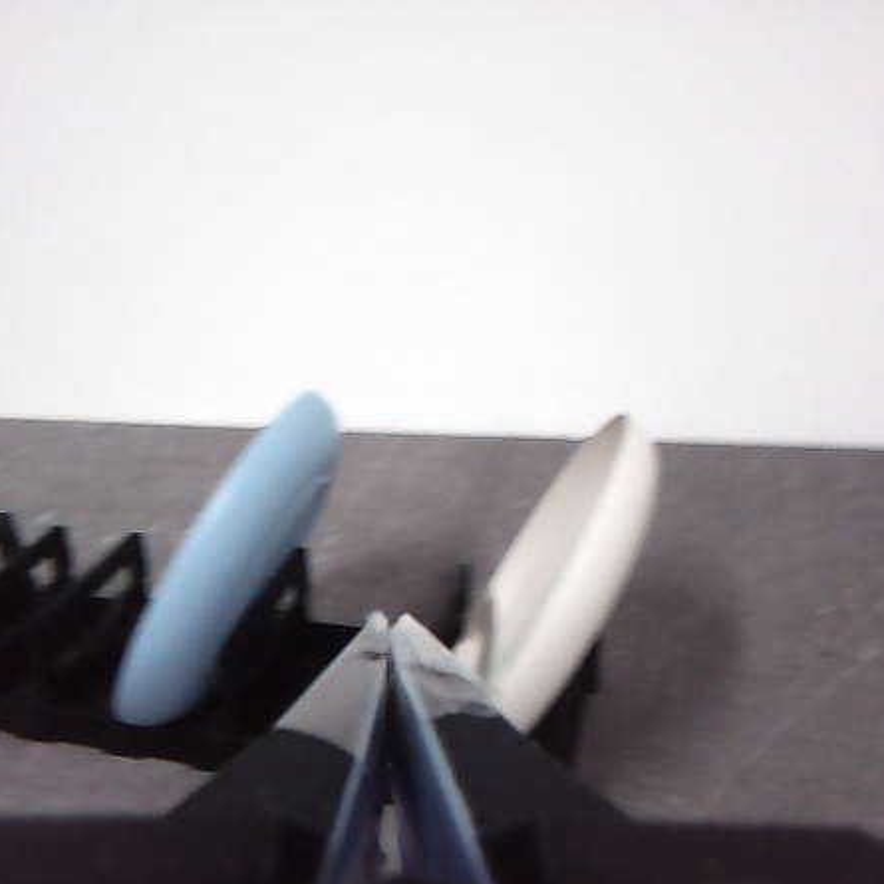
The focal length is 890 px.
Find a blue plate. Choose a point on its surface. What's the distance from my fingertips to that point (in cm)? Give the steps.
Where the fingertips would meet: pixel (390, 646), depth ≈ 13.4 cm
Blue plate: pixel (263, 511), depth ≈ 40.3 cm
Ahead = object depth - fingertip depth = 40.3 - 13.4 = 26.9 cm
Right of the fingertips ≈ -5.8 cm
Down from the fingertips ≈ -0.9 cm
Distance = √(ahead² + right² + down²) = √(26.9² + (-5.8)² + (-0.9)²) = 27.5 cm
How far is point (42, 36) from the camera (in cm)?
77.0
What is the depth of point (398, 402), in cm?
84.0
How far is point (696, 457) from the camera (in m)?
0.752
